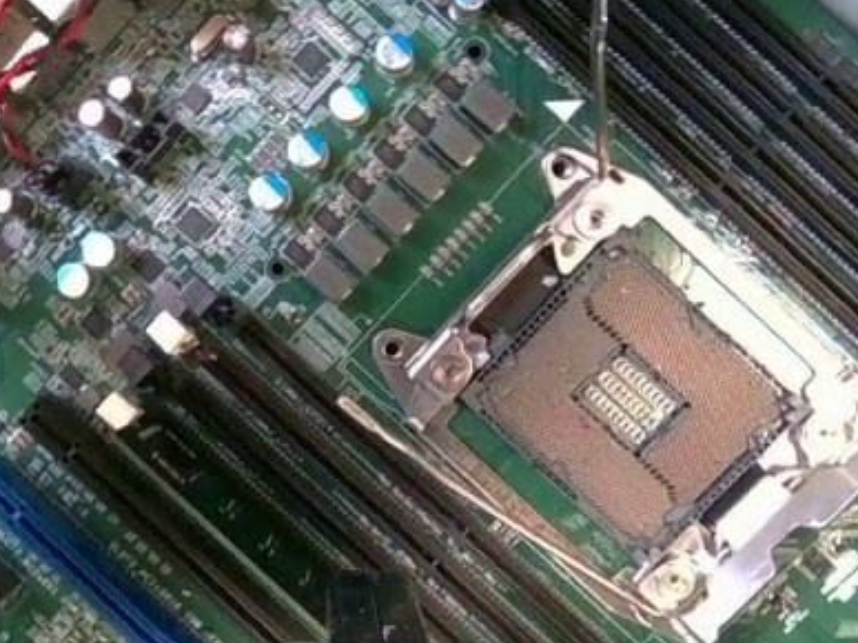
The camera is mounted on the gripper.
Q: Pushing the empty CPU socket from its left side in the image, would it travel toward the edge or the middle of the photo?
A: the edge
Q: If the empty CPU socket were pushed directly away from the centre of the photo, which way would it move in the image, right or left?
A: right
